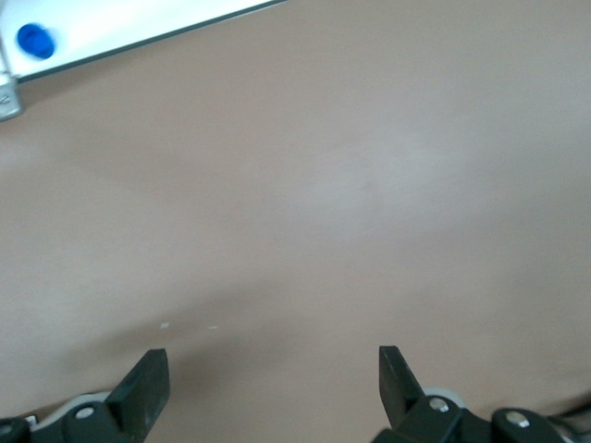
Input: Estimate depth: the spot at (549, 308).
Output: 49.4 cm
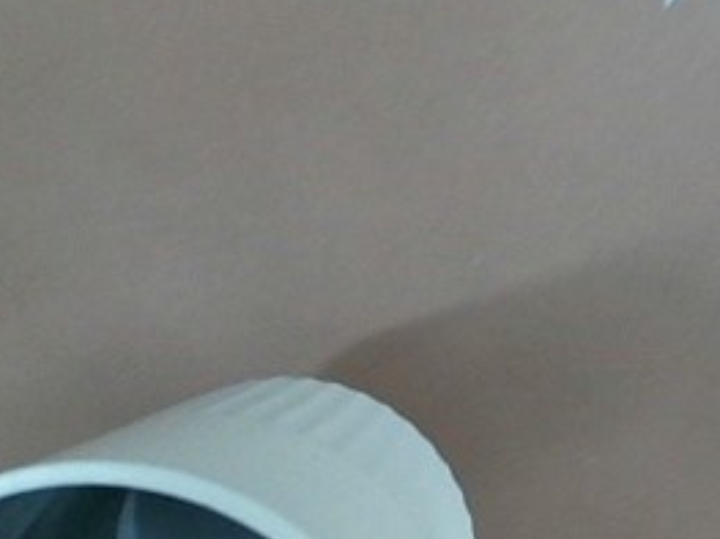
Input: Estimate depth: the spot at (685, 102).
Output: 23.7 cm
